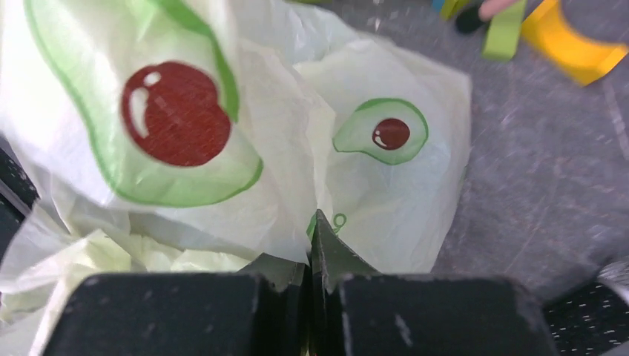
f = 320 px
In this photo, does the spot at column 18, row 212 lie less than 10 centimetres from the point the shot was taken from?

no

Depth of the spot at column 527, row 136 from the viewer? Report lengths in cm.

around 27.3 centimetres

Measure the straight-line distance from the spot at column 548, row 29 to the spot at column 613, row 159. Report lengths in cm.

around 12.1 centimetres

Tell me the distance from the viewpoint to the spot at column 463, row 209. Report lengths in cm.

around 27.2 centimetres

Tell me the distance between the camera and the spot at column 548, row 29. Report lengths in cm.

around 26.5 centimetres

distance camera the spot at column 619, row 134
Report lengths in cm.

around 26.6 centimetres

Camera-to-spot at column 613, row 159 range? Report lengths in cm.

around 26.4 centimetres

